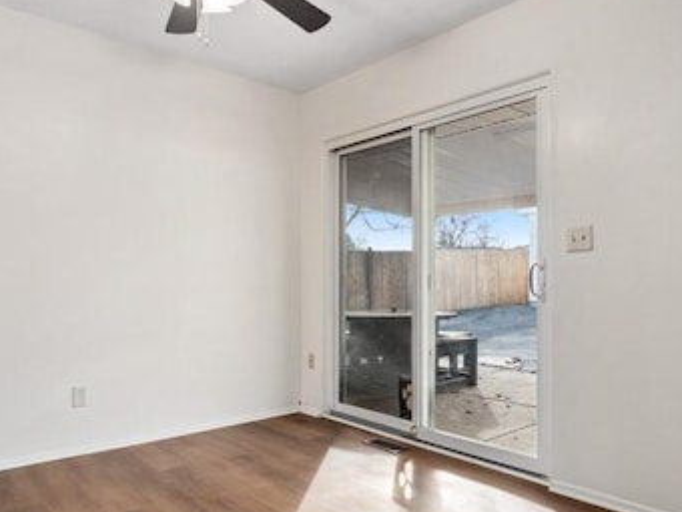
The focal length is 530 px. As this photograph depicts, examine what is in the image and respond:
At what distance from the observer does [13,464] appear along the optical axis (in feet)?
9.42

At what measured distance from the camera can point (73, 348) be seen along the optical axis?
3110mm

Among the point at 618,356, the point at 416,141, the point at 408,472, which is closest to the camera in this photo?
the point at 618,356

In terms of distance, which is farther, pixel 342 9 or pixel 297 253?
pixel 297 253

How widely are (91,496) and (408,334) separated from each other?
202 centimetres

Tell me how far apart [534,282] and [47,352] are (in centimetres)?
270

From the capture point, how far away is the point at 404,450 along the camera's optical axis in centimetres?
316

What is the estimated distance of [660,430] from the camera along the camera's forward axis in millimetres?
2224

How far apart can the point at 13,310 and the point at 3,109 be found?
1.08 meters

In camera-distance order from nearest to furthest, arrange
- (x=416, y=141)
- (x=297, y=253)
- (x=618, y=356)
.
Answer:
(x=618, y=356), (x=416, y=141), (x=297, y=253)

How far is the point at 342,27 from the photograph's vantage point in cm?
311

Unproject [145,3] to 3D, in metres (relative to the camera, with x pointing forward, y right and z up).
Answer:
(2.86, -1.02, 1.32)

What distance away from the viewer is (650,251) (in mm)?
2284

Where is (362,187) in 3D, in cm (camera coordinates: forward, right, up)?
(395, 16, 50)

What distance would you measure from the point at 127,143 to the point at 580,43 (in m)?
2.61

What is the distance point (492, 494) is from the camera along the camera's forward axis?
2.50 meters

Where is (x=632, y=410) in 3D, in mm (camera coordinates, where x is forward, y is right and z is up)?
(2311, 1295, -687)

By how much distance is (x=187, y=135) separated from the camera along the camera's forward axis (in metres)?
3.61

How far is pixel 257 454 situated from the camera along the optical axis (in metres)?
3.08

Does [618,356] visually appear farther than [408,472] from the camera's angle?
No

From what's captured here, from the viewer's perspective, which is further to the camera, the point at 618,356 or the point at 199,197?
the point at 199,197

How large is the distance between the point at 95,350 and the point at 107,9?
1917 mm

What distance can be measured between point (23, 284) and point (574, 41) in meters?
3.13
